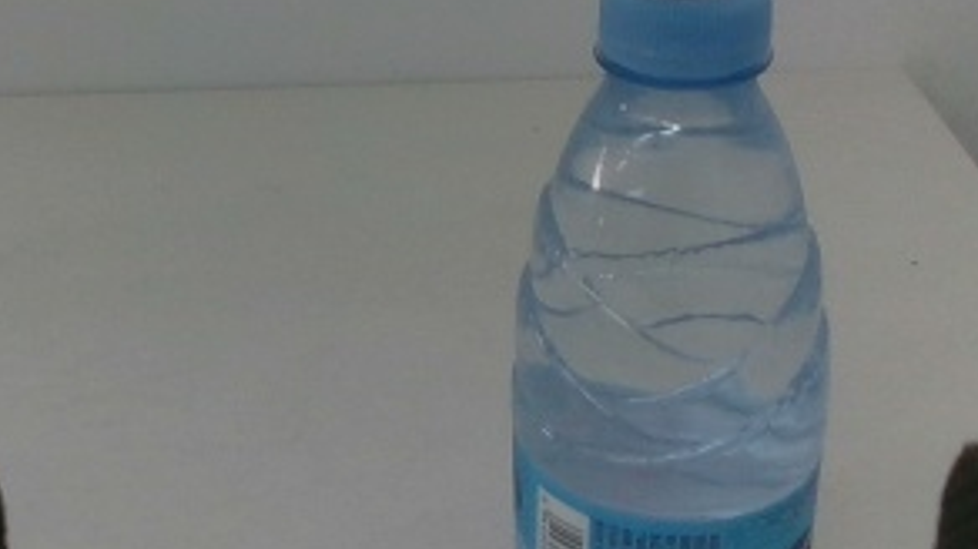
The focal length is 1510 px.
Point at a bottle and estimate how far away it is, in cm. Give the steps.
Position in the image: (668, 302)
Endpoints: (520, 341), (825, 341)
Size in pixels = 825 - 520 = 305 px
Actual size ≈ 5.8 cm
Depth = focal length · actual size / size in pixels = 1510 · 5.8 / 305 = 28.7 cm
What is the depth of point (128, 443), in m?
0.424
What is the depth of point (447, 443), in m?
0.421
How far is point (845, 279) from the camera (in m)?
0.486
